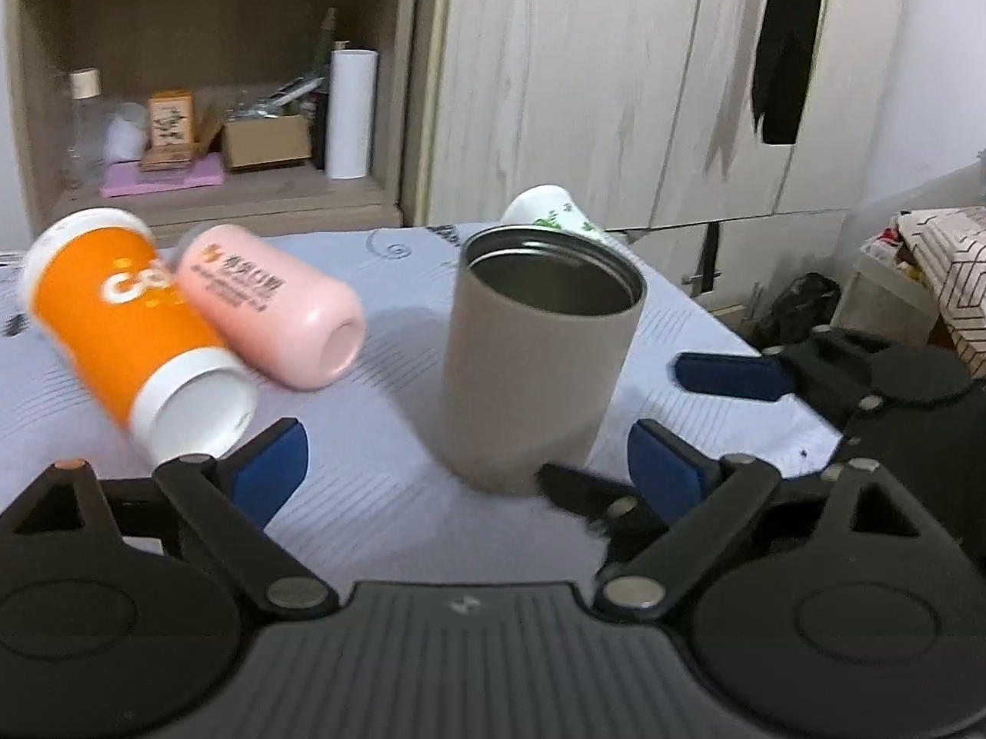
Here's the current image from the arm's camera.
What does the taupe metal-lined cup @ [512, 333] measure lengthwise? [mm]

116 mm.

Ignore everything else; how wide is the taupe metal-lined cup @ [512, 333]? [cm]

6.8 cm.

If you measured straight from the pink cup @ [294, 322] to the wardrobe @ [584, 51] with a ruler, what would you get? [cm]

56.3 cm.

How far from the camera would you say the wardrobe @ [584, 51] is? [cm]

66.4 cm.

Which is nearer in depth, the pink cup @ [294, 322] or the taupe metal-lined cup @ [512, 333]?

The taupe metal-lined cup.

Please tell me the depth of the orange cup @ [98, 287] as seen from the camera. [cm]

22.3 cm.

